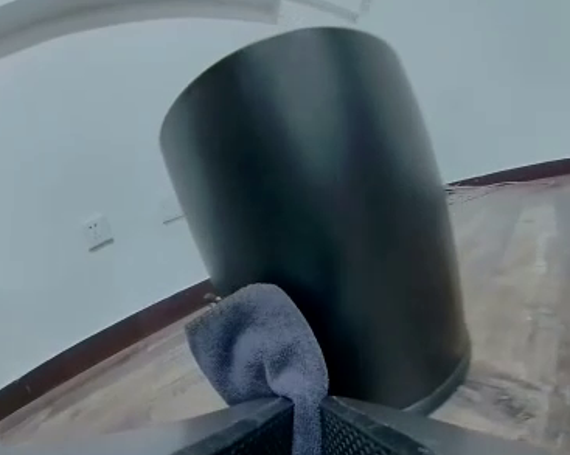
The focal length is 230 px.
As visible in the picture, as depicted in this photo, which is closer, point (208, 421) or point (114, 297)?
point (208, 421)

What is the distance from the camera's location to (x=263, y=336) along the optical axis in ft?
0.326

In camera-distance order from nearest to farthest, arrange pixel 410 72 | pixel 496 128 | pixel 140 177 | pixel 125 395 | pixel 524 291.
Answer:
pixel 524 291 → pixel 125 395 → pixel 140 177 → pixel 496 128 → pixel 410 72

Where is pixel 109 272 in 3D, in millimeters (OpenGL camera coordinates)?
(-591, -124, -686)

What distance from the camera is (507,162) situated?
1.070 m

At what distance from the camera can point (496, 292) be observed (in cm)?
21.2

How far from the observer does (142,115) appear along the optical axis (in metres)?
0.833

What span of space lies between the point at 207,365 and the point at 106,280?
0.806 meters

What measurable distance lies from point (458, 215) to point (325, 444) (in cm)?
92.7

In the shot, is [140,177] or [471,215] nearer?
[471,215]

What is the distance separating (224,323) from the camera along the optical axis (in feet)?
0.349

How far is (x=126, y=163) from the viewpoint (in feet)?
2.555

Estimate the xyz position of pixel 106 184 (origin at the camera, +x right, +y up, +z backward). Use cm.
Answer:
(-61.8, 17.4, -73.4)

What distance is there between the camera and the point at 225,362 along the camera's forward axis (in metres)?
0.100

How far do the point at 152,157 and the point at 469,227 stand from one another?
3.481 ft

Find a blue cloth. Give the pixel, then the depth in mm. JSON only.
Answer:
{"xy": [267, 353], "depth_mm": 95}

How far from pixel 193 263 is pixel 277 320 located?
0.805 metres

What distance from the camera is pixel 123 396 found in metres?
0.314
